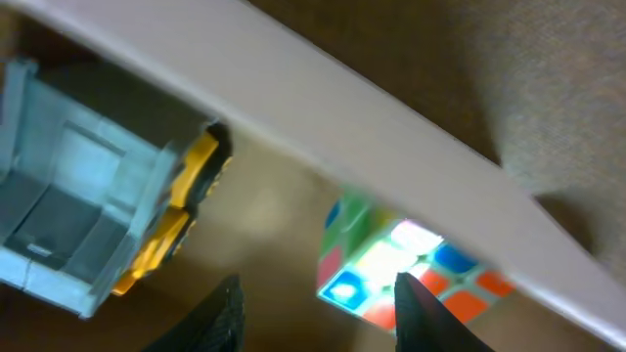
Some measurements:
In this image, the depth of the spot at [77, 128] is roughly 0.088 m.
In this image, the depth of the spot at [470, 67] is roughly 0.134 m.
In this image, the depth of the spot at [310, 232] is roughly 0.179 m.
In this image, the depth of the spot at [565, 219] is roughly 0.165 m.
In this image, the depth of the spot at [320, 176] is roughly 0.161 m.
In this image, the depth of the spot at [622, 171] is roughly 0.150 m.
